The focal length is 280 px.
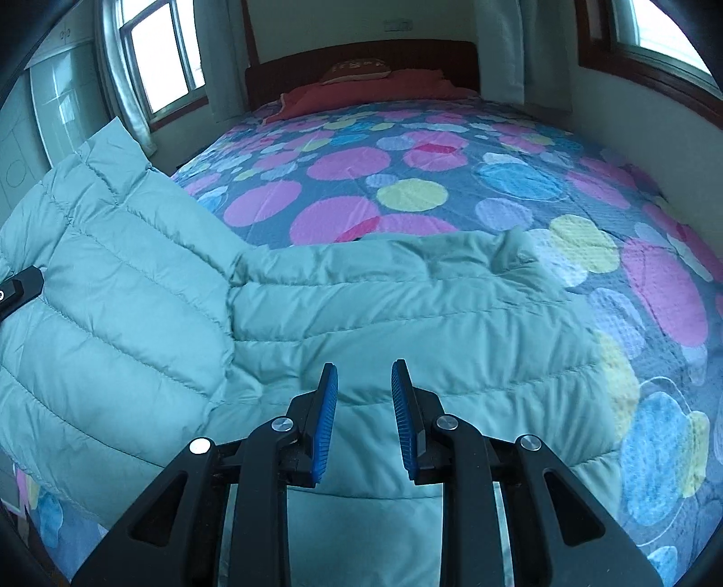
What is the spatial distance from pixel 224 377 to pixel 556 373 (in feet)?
0.705

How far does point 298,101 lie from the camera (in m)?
1.124

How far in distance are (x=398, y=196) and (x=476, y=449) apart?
0.351 metres

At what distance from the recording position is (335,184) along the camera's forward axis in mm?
408

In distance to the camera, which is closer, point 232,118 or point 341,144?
point 341,144

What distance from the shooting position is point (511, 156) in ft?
1.426

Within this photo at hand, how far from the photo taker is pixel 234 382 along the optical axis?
17.3 cm

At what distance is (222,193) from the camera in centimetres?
47.5

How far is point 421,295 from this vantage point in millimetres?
192

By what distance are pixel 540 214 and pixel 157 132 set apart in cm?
257.8

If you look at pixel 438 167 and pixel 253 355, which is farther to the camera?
pixel 438 167

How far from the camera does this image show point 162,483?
44mm

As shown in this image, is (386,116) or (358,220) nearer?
(358,220)

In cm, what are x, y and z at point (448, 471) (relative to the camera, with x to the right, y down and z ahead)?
(2.2, 4.4, 6.1)

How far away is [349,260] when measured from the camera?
0.231 meters

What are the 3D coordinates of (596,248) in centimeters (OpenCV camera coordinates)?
(27.3, -6.5, 23.9)

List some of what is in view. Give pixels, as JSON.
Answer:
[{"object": "jacket", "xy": [104, 289]}]

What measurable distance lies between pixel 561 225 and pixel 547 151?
0.364 meters
